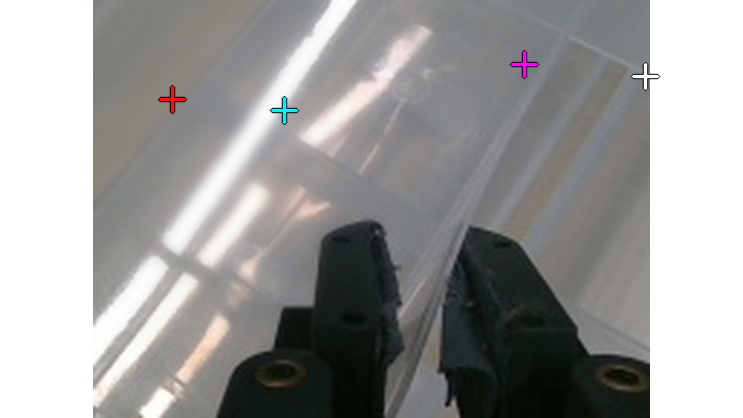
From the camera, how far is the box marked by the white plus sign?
Roughly 318mm
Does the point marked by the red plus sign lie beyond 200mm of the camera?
Yes
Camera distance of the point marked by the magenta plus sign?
Roughly 320mm
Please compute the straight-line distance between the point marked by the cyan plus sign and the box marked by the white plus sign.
Roughly 181mm
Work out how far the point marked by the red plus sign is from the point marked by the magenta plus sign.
Roughly 178mm
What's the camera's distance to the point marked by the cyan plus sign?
Roughly 314mm
